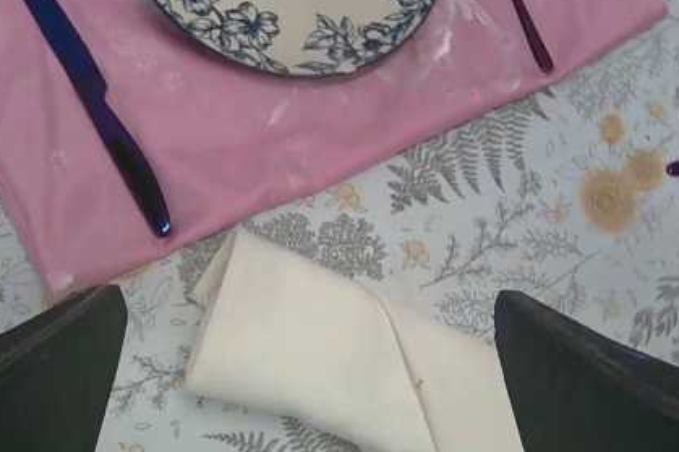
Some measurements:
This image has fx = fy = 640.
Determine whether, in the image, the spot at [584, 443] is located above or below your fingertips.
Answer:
below
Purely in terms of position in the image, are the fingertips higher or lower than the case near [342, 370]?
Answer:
higher
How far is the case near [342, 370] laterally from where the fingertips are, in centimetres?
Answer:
1.8 centimetres right
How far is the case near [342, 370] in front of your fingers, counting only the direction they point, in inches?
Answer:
3.4 inches
